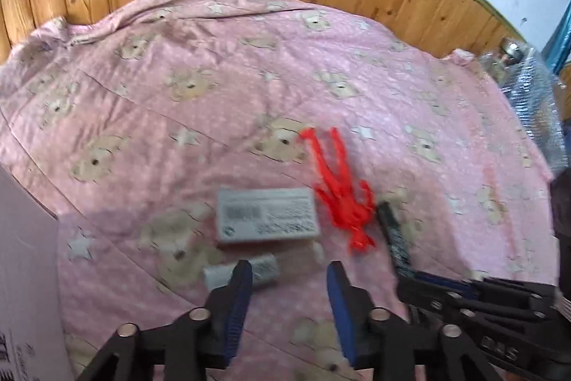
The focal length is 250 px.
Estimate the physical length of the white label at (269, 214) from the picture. 6.7 centimetres end to end.
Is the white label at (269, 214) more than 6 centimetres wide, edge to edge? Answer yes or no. no
